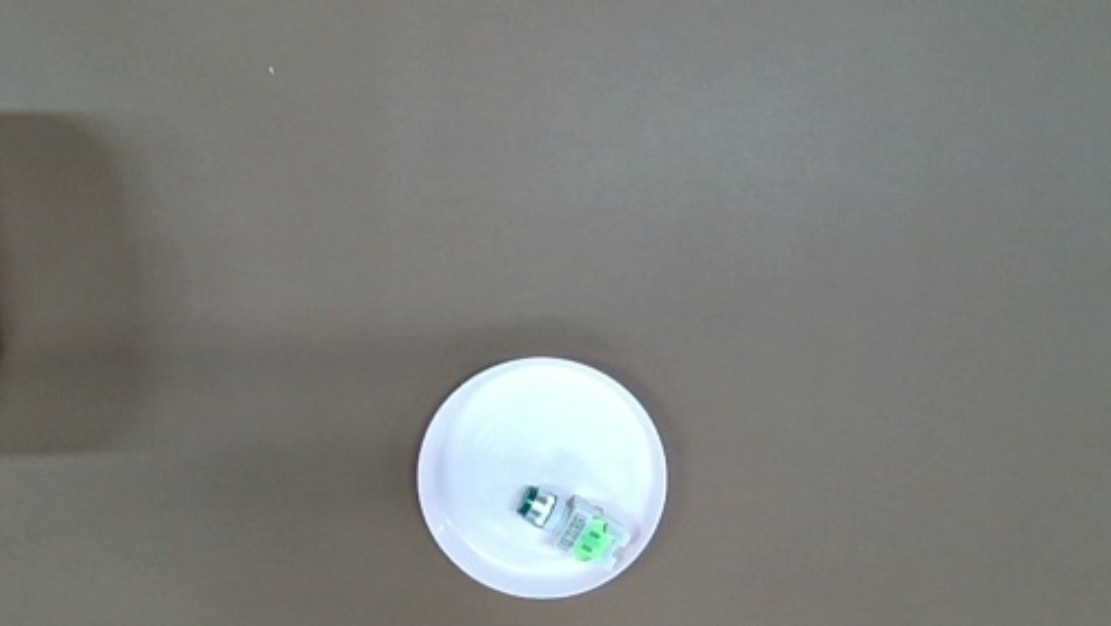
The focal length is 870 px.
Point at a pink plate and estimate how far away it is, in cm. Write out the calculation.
Position in the image: (493, 451)
Opposite edges: (417, 477), (666, 477)
Apparent span = 666 − 417 = 249 px
Actual span ≈ 18.6 cm
Depth = focal length × actual span / apparent span = 870 × 18.6 / 249 = 65.0 cm
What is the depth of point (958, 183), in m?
0.61
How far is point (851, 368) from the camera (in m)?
0.64
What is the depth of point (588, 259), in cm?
63.2
